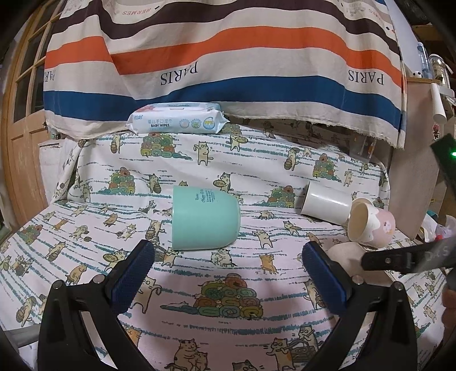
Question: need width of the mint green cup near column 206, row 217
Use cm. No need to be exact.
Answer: Around 9 centimetres

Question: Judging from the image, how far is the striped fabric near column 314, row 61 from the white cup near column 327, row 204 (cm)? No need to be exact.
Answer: Around 33 centimetres

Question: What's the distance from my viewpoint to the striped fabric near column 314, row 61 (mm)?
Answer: Around 279 millimetres

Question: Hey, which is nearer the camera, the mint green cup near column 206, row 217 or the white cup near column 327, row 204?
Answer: The mint green cup

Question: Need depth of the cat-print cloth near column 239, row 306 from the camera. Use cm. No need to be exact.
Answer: Around 17 centimetres

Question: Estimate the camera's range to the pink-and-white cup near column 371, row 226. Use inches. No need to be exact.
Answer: Around 9 inches

